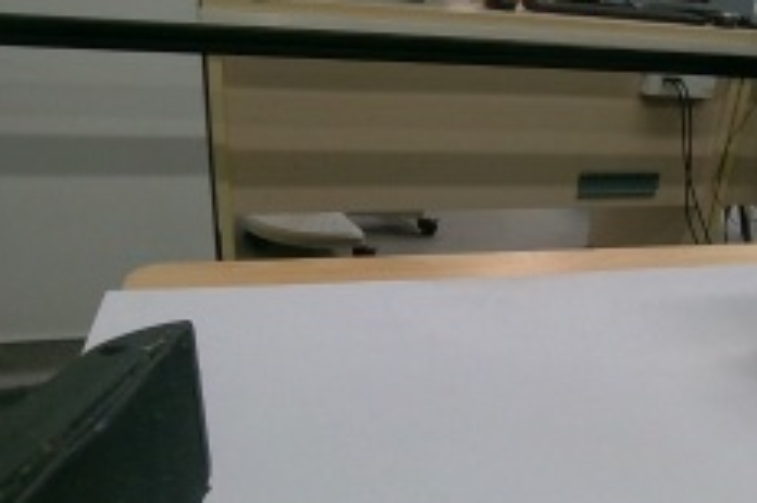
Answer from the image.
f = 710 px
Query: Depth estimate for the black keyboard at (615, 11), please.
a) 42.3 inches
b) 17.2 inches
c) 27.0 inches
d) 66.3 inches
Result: d
